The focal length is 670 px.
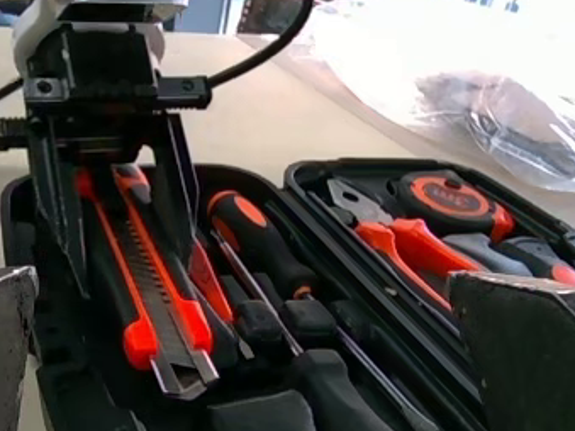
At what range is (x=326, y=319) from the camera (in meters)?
0.264

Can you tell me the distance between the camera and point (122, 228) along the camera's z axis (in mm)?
253

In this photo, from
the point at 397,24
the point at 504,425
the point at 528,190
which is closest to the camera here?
the point at 504,425

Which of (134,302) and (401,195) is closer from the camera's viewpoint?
(134,302)

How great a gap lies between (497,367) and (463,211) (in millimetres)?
313

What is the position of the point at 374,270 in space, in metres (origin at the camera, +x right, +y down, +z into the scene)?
(0.037, 0.024, 0.300)

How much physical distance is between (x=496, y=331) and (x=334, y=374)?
0.149m

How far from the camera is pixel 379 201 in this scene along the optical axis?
1.284 ft

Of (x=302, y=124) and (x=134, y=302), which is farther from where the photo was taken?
(x=302, y=124)

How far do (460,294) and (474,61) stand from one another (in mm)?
568

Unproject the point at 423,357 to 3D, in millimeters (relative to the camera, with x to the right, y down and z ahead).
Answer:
(50, 53, 256)

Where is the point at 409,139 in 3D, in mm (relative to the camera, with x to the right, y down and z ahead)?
(97, -60, 568)

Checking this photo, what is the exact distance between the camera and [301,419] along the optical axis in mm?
213

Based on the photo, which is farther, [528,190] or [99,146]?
[528,190]

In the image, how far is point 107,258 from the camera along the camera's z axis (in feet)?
0.783

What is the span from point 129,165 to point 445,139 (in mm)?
355

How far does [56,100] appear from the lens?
0.760ft

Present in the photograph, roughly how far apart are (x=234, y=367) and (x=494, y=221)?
211mm

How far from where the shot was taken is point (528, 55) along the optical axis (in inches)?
26.49

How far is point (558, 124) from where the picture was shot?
522 millimetres

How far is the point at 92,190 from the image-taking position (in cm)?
26.4

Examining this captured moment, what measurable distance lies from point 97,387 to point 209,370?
0.122 ft

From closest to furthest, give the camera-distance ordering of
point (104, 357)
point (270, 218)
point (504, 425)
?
point (504, 425), point (104, 357), point (270, 218)
